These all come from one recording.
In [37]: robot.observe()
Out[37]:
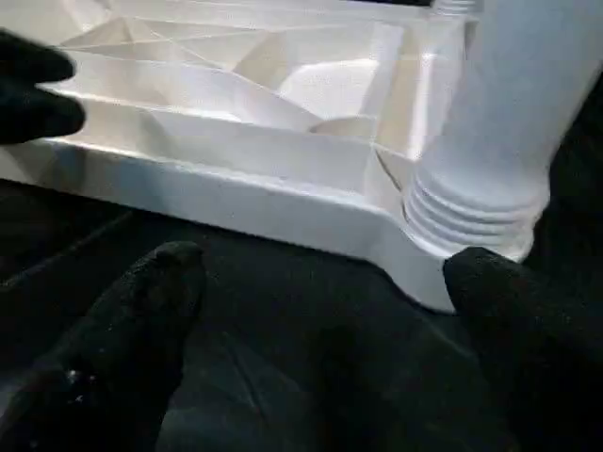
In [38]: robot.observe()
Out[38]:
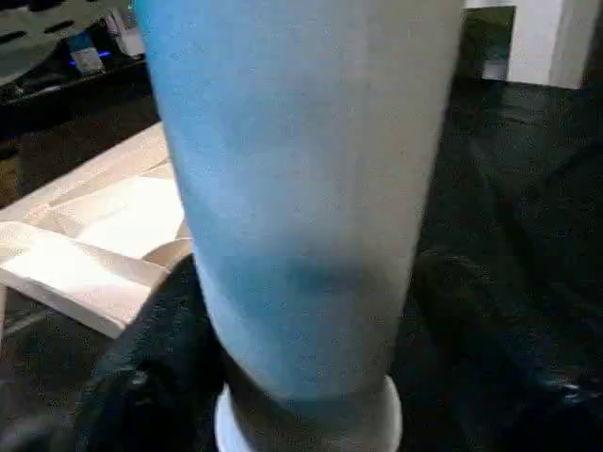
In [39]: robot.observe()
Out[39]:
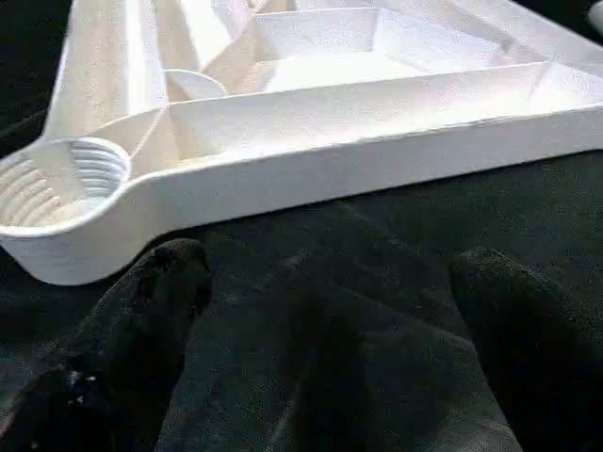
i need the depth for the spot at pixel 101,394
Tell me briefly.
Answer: Looks like 55 millimetres.
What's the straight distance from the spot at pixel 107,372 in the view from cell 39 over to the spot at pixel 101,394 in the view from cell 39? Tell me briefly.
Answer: 3 millimetres or so.
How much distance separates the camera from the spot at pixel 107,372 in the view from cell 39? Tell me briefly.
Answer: 57 millimetres, roughly.
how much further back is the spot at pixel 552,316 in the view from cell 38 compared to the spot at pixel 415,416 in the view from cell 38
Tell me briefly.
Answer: 39 millimetres farther.
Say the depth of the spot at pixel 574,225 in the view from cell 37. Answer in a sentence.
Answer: Its depth is about 242 millimetres.
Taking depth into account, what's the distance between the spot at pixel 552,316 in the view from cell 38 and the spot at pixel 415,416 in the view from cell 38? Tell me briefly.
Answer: Straight line: 123 millimetres.
